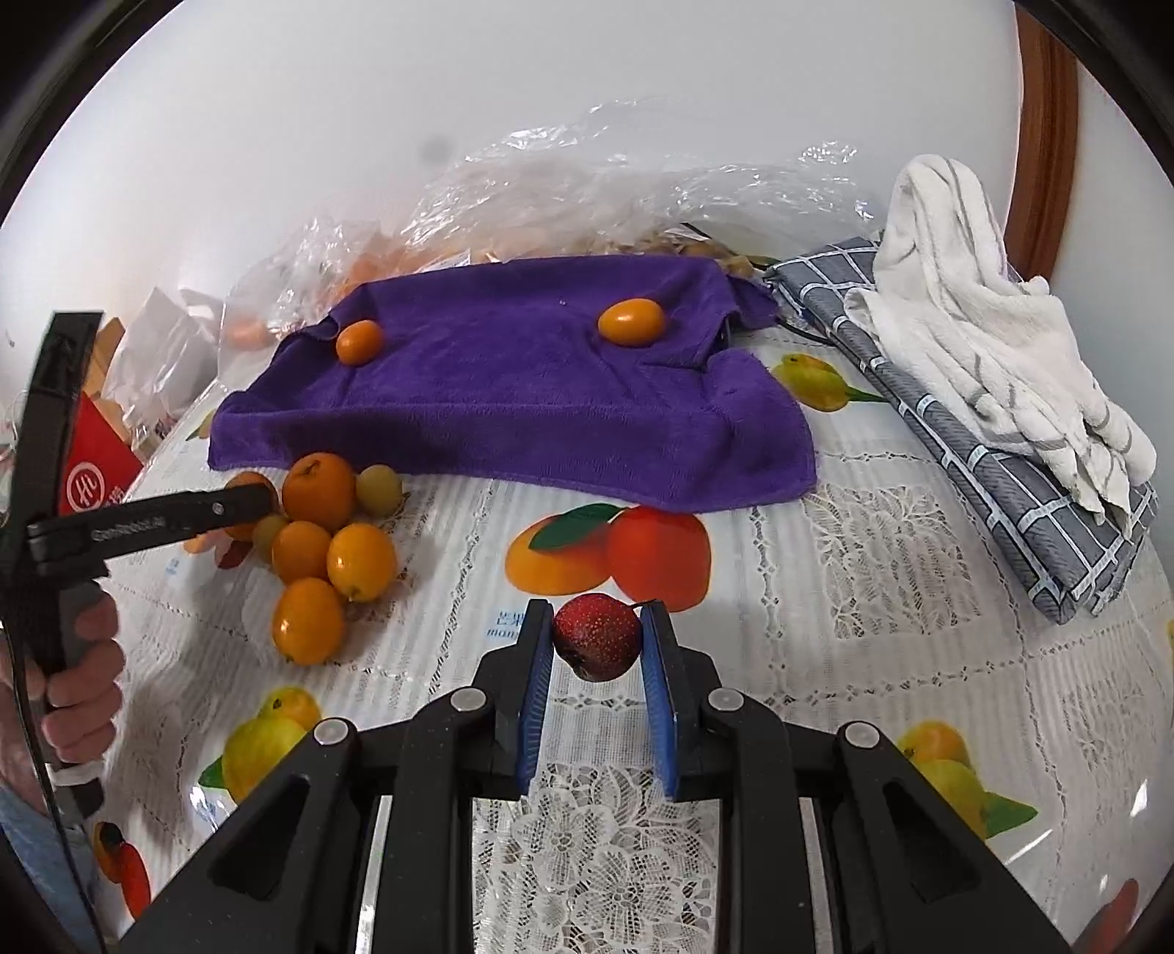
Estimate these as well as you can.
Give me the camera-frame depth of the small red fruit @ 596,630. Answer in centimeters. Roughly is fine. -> About 10 cm.
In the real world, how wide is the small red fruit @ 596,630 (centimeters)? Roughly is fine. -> About 2 cm.
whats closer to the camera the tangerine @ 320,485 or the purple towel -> The tangerine.
